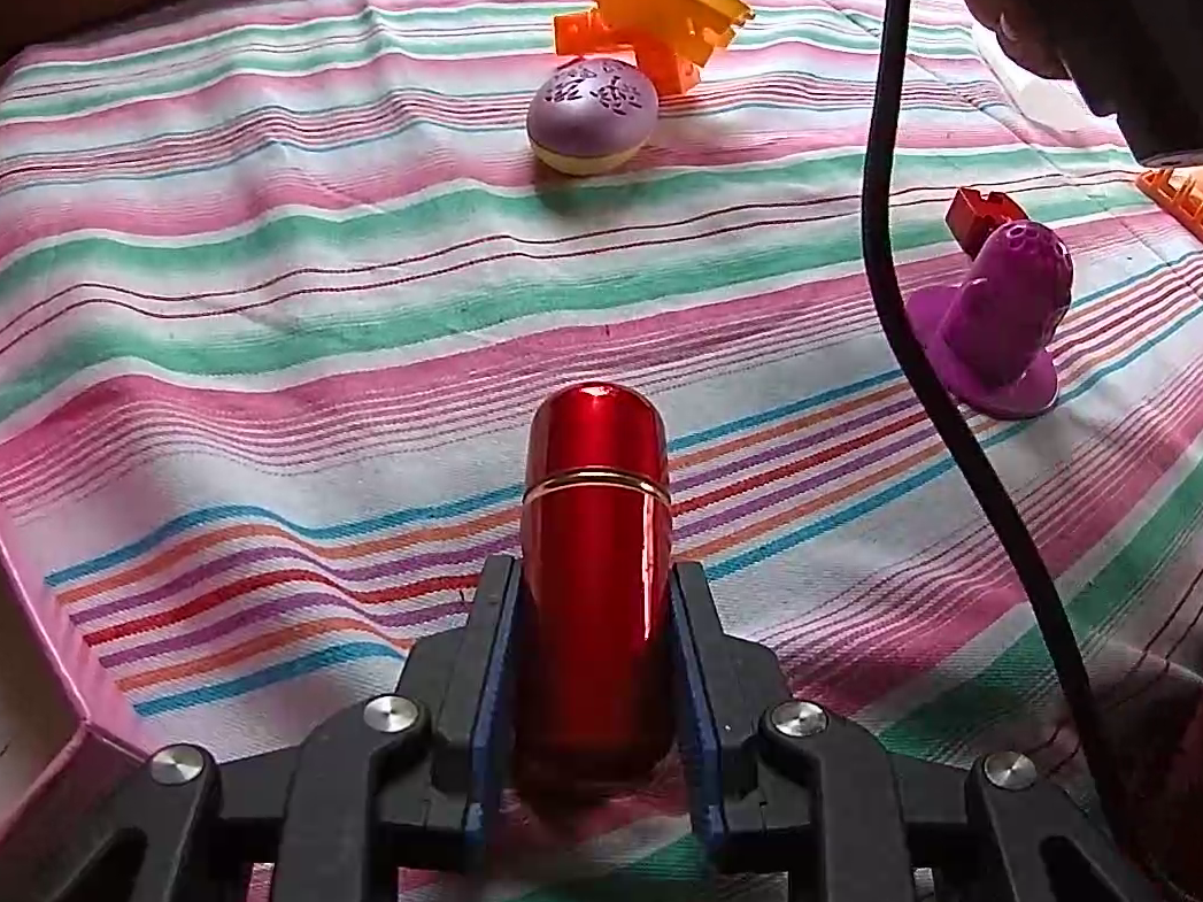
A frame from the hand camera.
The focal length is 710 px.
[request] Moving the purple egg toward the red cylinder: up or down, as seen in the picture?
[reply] down
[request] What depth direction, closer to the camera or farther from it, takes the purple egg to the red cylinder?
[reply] closer
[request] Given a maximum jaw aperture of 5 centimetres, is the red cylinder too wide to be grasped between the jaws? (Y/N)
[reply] N
